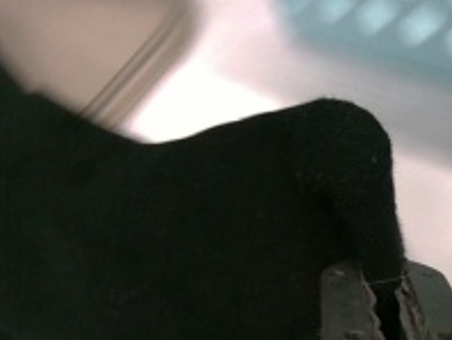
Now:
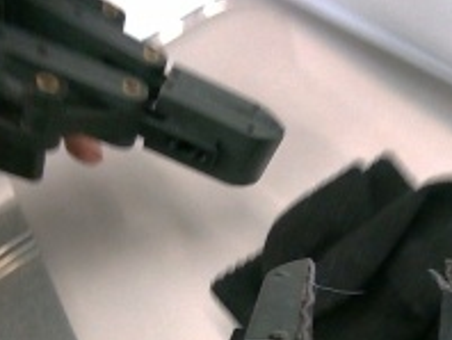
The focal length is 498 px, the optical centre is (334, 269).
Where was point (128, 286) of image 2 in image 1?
out of view
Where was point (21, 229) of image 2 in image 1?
out of view
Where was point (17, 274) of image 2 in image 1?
out of view
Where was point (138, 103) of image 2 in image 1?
out of view
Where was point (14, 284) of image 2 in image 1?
out of view
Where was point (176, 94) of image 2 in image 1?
out of view
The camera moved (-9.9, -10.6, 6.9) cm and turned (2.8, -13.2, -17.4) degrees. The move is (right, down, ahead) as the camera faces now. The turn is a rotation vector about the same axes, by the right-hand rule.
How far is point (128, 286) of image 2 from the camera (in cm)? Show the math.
In image 1: out of view, so can't triangulate
Depth ≈ 19.0 cm
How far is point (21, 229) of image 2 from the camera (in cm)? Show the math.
In image 1: out of view, so can't triangulate
Depth ≈ 22.2 cm
